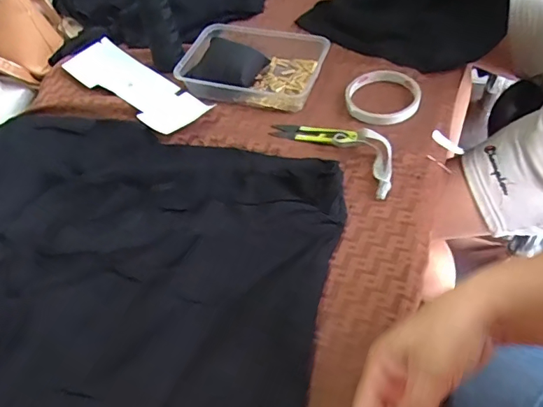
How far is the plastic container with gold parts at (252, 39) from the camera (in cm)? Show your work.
Edges: (179, 61), (316, 81)
Actual size ≈ 17.7 cm
Size in pixels = sqrt((316 - 179)^2 + (81 - 61)^2) = 138 px
Focal length ≈ 460 px
Depth = focal length * actual size / size in pixels = 460 * 17.7 / 138 = 59.0 cm
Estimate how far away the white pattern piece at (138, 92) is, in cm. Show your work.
Edges: (79, 52), (192, 122)
Actual size ≈ 17.3 cm
Size in pixels = sqrt((192 - 79)^2 + (122 - 52)^2) = 133 px
Depth = focal length * actual size / size in pixels = 460 * 17.3 / 133 = 59.8 cm
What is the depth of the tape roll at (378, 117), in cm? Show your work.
Edges: (344, 96), (421, 96)
Actual size ≈ 9.2 cm
Size in pixels = 421 - 344 = 77 px
Depth = focal length * actual size / size in pixels = 460 * 9.2 / 77 = 55.0 cm
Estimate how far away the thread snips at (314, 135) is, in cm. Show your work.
Edges: (272, 128), (358, 136)
Actual size ≈ 9.7 cm
Size in pixels = sqrt((358 - 272)^2 + (136 - 128)^2) = 86 px
Depth = focal length * actual size / size in pixels = 460 * 9.7 / 86 = 51.9 cm
